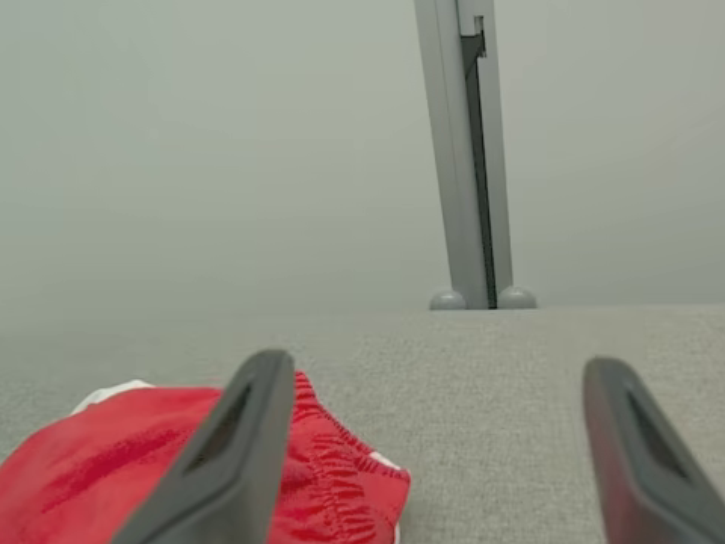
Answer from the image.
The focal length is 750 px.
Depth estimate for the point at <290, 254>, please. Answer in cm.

approximately 78.0 centimeters

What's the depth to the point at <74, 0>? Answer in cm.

approximately 73.5 centimeters

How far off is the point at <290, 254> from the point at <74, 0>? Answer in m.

approximately 0.305 meters

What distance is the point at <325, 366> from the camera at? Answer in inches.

approximately 15.9 inches

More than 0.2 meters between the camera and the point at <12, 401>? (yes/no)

yes

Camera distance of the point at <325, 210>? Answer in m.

approximately 0.749 meters

